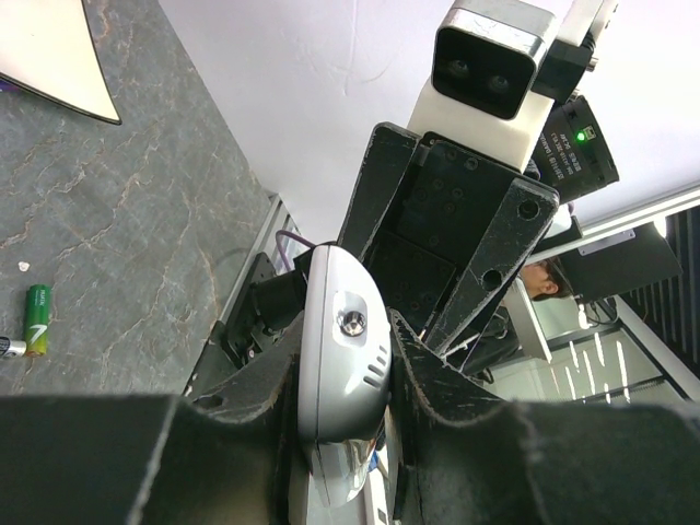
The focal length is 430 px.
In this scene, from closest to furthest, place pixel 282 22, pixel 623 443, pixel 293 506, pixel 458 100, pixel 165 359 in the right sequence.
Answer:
pixel 623 443, pixel 293 506, pixel 458 100, pixel 165 359, pixel 282 22

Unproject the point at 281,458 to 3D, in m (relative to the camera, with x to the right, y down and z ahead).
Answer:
(-0.013, 0.034, 0.074)

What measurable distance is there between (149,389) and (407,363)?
28.8 cm

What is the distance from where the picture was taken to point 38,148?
0.991 ft

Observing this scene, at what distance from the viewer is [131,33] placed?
1.602ft

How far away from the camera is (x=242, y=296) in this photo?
498 mm

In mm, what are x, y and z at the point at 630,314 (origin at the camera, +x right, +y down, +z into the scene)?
(2606, 485, 4045)

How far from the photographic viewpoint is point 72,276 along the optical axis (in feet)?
0.954

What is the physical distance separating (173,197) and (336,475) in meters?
0.415

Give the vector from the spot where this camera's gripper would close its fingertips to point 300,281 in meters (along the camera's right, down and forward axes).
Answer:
(-0.063, 0.001, 0.346)

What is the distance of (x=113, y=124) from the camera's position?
0.358 metres

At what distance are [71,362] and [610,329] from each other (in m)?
4.794

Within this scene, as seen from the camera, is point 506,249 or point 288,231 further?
point 288,231

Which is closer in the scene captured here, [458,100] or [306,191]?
[458,100]

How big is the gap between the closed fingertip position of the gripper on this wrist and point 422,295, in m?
0.074

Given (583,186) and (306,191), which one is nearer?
(583,186)

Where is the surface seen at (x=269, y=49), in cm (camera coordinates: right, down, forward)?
(-13.3, -32.6, 65.1)

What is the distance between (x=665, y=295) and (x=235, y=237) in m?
4.097

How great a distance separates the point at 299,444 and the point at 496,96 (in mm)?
155

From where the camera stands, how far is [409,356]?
0.335 feet

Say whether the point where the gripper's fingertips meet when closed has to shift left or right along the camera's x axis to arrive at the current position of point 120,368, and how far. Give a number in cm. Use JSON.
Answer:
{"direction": "left", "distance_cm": 16.5}

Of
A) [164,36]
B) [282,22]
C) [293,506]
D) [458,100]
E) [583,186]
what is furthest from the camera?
[282,22]

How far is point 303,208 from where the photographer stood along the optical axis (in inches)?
31.03

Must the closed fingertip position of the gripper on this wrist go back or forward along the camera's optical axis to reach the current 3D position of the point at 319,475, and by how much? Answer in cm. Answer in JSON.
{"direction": "back", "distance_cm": 5.4}

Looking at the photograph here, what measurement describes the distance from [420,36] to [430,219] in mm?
559

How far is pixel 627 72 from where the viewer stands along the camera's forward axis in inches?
26.11

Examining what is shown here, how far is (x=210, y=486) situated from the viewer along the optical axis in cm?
4.9
